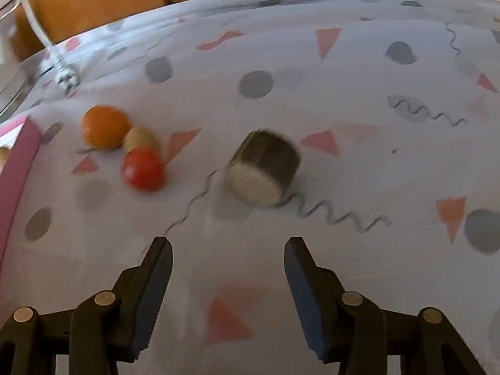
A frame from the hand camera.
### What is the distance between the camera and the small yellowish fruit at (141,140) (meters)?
0.195 meters

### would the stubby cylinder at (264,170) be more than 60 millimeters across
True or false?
false

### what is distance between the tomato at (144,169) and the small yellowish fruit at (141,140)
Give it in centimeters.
3.1 centimeters

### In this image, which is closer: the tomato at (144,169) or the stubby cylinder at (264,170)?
the stubby cylinder

